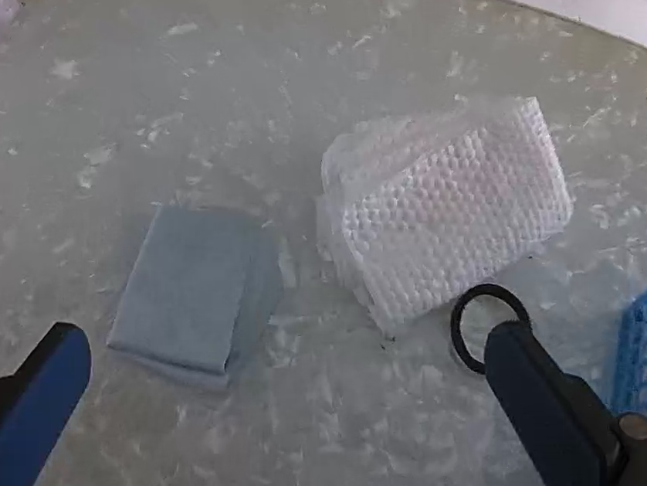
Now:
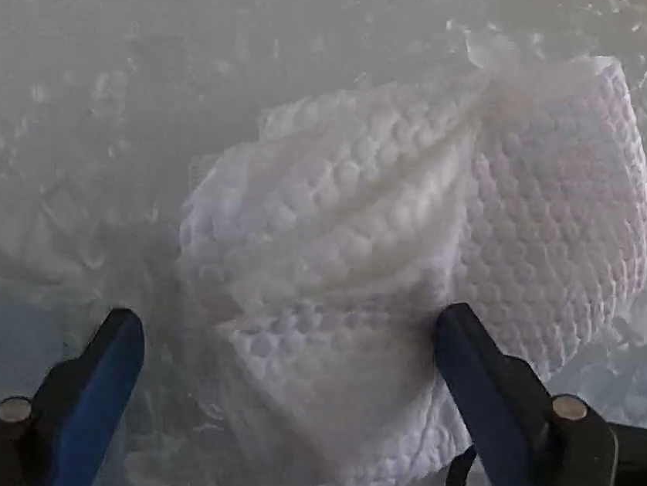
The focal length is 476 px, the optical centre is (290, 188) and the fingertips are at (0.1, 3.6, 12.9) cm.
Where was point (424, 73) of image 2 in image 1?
[434, 108]
